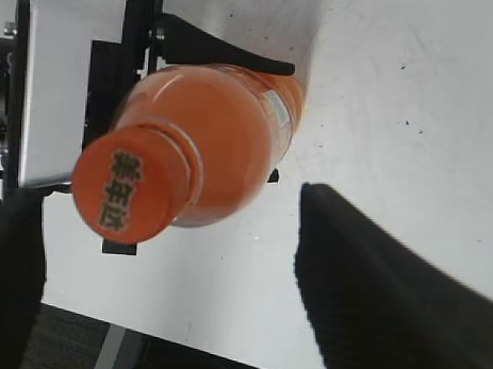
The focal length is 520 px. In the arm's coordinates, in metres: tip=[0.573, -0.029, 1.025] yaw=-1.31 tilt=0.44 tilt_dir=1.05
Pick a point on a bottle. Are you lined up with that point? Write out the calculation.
Bottle: pixel (199, 136)
Spot straight below the gripper: (190, 206)
Error right in the picture ≈ -0.003 m
Error up in the picture ≈ 0.014 m
Picture right, in the arm's axes = (cos(yaw), sin(yaw)) = (cos(-1.31), sin(-1.31)) = (0.258, -0.966)
Picture up, in the arm's axes = (-sin(yaw), cos(yaw)) = (0.966, 0.258)
Move = error right · picture right + error up · picture up = -0.003 · (0.258, -0.966) + 0.014 · (0.966, 0.258) = (0.013, 0.007) m
Goal = tip + move = (0.573, -0.029) + (0.013, 0.007) = (0.586, -0.022) m
Distance to move = √(0.013² + 0.007²) = 0.015 m
Lined up (within 0.02 m)? 0.015 < 0.02, so yes
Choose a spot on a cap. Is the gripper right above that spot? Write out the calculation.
Cap: pixel (133, 173)
Spot straight below the gripper: (190, 206)
Error right in the picture ≈ -0.013 m
Error up in the picture ≈ 0.010 m
Picture right, in the arm's axes = (cos(yaw), sin(yaw)) = (cos(-1.31), sin(-1.31)) = (0.258, -0.966)
Picture up, in the arm's axes = (-sin(yaw), cos(yaw)) = (0.966, 0.258)
Move = error right · picture right + error up · picture up = -0.013 · (0.258, -0.966) + 0.010 · (0.966, 0.258) = (0.006, 0.015) m
Goal = tip + move = (0.573, -0.029) + (0.006, 0.015) = (0.579, -0.014) m
Distance to move = √(0.006² + 0.015²) = 0.016 m
Lined up (within 0.02 m)? 0.016 < 0.02, so yes
